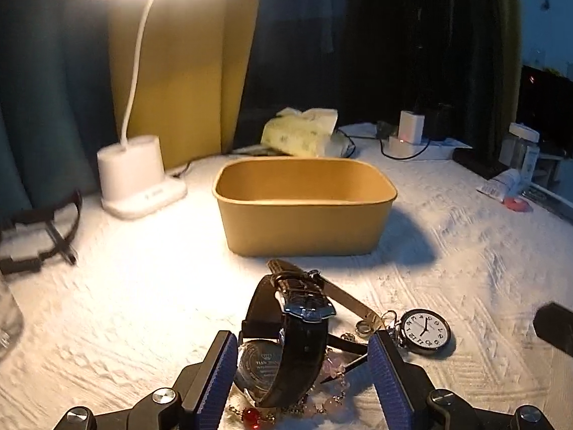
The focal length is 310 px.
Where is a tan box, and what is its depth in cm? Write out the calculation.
Pixel: (303, 203)
Edges: (218, 208), (392, 204)
Span in the image = sqrt((392 - 218)^2 + (208 - 204)^2) = 174 px
True span ≈ 14.4 cm
Distance from the camera = focal length * true span / span in the image = 310 * 14.4 / 174 = 25.7 cm
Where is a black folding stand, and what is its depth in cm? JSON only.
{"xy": [38, 238], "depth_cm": 27.2}
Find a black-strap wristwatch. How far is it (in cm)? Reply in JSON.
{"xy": [299, 354], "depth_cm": 12.4}
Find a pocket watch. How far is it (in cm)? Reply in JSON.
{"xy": [424, 329], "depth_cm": 20.4}
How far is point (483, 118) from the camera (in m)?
0.878
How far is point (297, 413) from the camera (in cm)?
15.4
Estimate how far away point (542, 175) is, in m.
1.172
